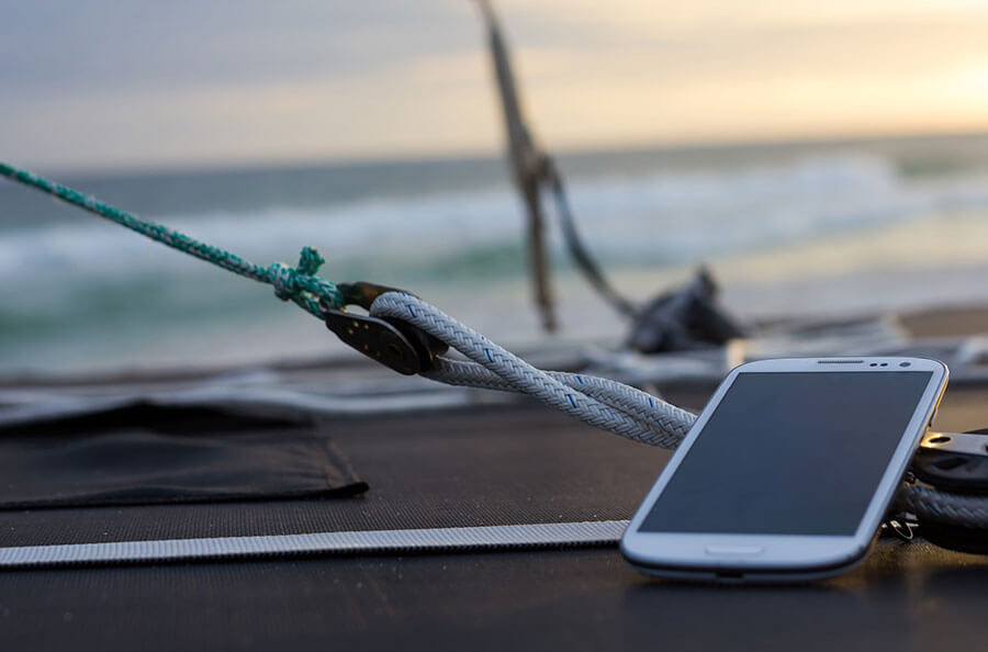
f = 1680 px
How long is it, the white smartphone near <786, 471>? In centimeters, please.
It's about 12.7 cm long.
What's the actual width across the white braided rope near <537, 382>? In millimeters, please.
That'd be about 10 mm.
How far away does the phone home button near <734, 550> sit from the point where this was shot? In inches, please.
The phone home button near <734, 550> sits about 21.7 in away.
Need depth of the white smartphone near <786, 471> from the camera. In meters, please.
0.581 m.
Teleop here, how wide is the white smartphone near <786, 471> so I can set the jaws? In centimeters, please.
roughly 7.8 cm
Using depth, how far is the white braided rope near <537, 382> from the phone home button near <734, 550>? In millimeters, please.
~135 mm
